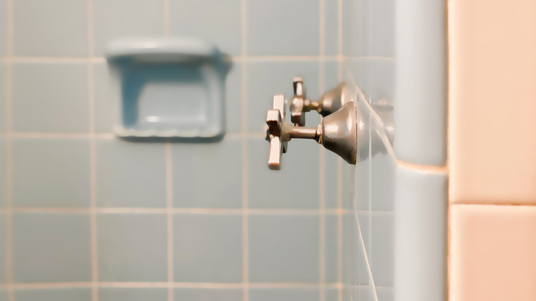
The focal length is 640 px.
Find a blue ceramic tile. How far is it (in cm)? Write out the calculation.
Pixel: (51, 247)
Edge pixels: (13, 245), (90, 249)
Size in pixels = √((90 - 13)² + (249 - 245)²) = 77 px
Actual size ≈ 11.5 cm
Depth = focal length × actual size / size in pixels = 640 × 11.5 / 77 = 95.6 cm
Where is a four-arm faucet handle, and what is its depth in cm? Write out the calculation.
Pixel: (319, 105)
Edge pixels: (290, 107), (347, 95)
Size in pixels = √((347 - 290)² + (107 - 95)²) = 58 px
Actual size ≈ 6.3 cm
Depth = focal length × actual size / size in pixels = 640 × 6.3 / 58 = 69.5 cm
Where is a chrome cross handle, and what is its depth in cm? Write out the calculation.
Pixel: (324, 133)
Edge pixels: (266, 132), (356, 132)
Size in pixels = 356 - 266 = 90 px
Actual size ≈ 7.9 cm
Depth = focal length × actual size / size in pixels = 640 × 7.9 / 90 = 56.2 cm
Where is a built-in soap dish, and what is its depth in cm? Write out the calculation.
Pixel: (167, 87)
Edge pixels: (110, 77), (223, 97)
Size in pixels = √((223 - 110)² + (97 - 77)²) = 115 px
Actual size ≈ 16.5 cm
Depth = focal length × actual size / size in pixels = 640 × 16.5 / 115 = 91.8 cm
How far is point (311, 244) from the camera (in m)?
0.934
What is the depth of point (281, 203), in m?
0.931
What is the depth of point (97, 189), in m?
0.947
